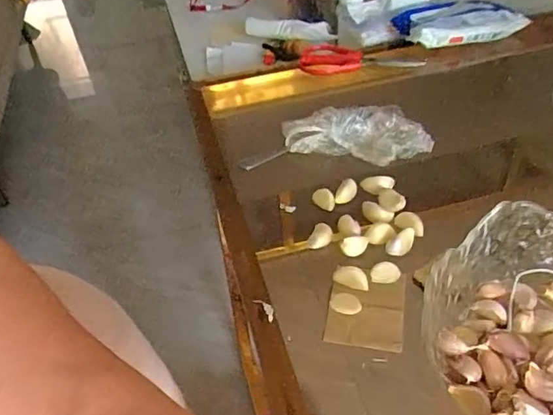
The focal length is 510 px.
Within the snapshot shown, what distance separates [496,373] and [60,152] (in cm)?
120.8

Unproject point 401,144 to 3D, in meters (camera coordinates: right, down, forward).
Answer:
(0.131, -0.066, 0.535)

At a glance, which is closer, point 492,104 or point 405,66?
point 405,66

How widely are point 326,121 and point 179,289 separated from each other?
52.1 cm

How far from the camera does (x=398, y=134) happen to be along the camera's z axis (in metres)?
0.539

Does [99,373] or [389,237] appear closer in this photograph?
[99,373]

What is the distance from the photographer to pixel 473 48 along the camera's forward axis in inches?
28.24

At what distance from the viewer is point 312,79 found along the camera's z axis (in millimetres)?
725

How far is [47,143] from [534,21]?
1117 millimetres

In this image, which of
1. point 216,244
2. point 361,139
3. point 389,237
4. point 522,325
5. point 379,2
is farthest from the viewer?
point 216,244

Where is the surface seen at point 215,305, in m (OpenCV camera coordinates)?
(-0.108, 0.174, 0.900)

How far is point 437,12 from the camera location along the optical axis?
2.393ft

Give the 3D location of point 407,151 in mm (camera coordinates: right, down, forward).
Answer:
(136, -59, 530)

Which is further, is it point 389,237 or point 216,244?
point 216,244

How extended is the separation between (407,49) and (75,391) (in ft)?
2.108

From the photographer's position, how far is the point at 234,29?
0.914 meters

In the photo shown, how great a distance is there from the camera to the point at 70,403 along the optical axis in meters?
0.215

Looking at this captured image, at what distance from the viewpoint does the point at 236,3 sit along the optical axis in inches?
42.56

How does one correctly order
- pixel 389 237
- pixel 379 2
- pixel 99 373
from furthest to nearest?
1. pixel 379 2
2. pixel 389 237
3. pixel 99 373

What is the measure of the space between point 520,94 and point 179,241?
0.699 meters

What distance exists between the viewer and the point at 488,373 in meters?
0.311

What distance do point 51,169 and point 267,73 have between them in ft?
2.474

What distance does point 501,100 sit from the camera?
32.55 inches
